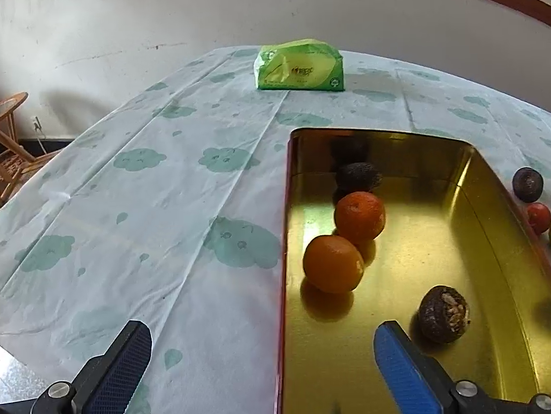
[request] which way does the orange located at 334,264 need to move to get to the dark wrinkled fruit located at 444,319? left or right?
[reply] Right.
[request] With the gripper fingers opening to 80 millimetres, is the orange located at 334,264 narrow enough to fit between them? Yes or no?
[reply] Yes.
